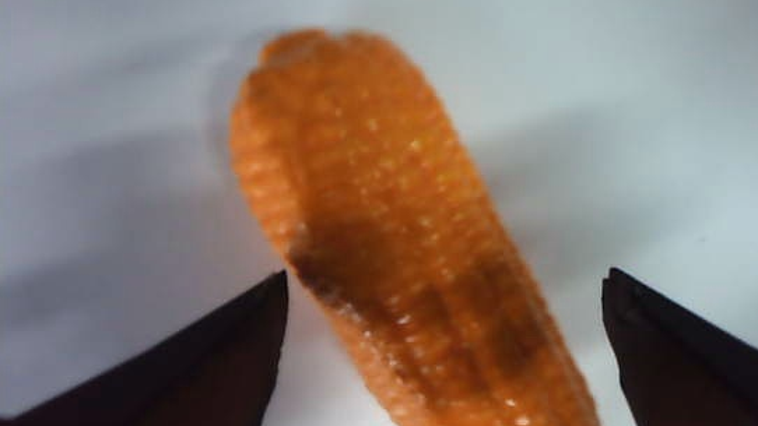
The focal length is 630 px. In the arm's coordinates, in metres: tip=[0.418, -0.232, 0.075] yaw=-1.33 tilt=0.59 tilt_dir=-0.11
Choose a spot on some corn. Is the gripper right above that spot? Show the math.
Corn: at (410, 277)
Spot straight below the gripper: (445, 292)
Gap right in the picture ≈ -0.008 m
Gap up in the picture ≈ 0.003 m
Picture right, in the arm's axes = (cos(yaw), sin(yaw)) = (cos(-1.33), sin(-1.33)) = (0.238, -0.971)
Picture up, in the arm's axes = (-sin(yaw), cos(yaw)) = (0.971, 0.238)
Move = gap right · picture right + gap up · picture up = -0.008 · (0.238, -0.971) + 0.003 · (0.971, 0.238) = (0.001, 0.008) m
Target = tip + move = (0.418, -0.232) + (0.001, 0.008) = (0.419, -0.224) m
Distance to move = √(0.001² + 0.008²) = 0.008 m
Lined up (within 0.02 m)? 0.008 < 0.02, so yes
